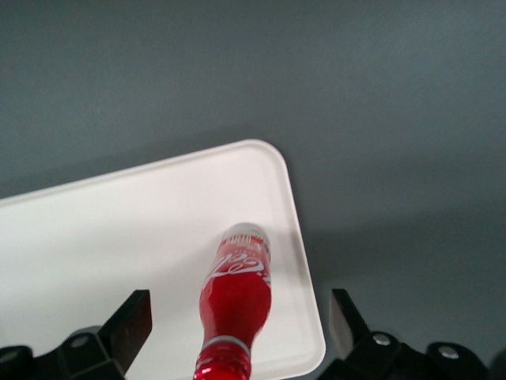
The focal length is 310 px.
Input: In this image, how far are the gripper's fingertips from the coke bottle? [m]
Output: 0.027
Input: How much more must the gripper move forward for its fingers to be level with the tray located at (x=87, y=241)? [m]
Output: 0.165
Input: What's the lateral misalignment of the tray relative to the jaws? [m]
Output: left by 0.172
